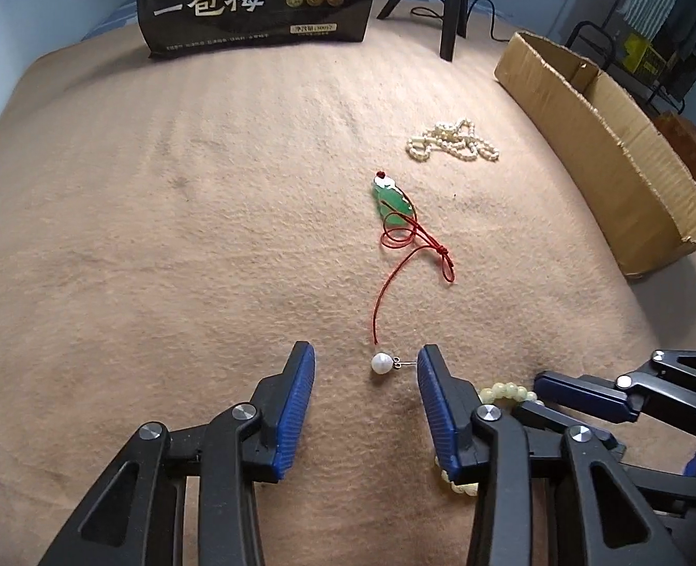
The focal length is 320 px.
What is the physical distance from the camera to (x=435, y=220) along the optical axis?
16.9cm

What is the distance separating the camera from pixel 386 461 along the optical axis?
4.64 inches

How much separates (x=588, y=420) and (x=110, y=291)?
26.5 centimetres

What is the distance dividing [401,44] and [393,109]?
0.15 meters

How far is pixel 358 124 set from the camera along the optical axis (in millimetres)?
199

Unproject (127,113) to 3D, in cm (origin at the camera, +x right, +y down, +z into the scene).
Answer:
(-18.3, -13.5, 18.6)

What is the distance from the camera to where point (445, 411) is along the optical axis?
0.08 m

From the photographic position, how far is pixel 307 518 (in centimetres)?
10.4

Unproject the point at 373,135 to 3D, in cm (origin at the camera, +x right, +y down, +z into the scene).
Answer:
(1.6, -9.7, 19.4)

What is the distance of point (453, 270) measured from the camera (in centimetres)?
15.6

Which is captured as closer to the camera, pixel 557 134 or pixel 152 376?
pixel 152 376

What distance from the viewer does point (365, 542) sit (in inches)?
4.00

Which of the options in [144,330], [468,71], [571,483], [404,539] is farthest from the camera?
[468,71]

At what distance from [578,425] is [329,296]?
4.42 inches

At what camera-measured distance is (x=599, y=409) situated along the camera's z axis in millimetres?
106

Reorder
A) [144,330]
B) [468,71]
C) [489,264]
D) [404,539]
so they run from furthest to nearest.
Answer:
[468,71] > [489,264] > [144,330] > [404,539]

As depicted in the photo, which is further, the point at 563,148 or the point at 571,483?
the point at 563,148

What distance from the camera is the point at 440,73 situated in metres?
0.25

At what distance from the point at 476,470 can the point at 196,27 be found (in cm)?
37.4

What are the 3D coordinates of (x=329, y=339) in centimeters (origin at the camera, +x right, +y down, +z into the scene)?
(-0.8, 2.5, 13.6)

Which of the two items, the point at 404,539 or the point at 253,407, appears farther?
the point at 404,539

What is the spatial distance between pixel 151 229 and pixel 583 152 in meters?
0.30

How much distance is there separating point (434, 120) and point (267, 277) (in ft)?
0.56
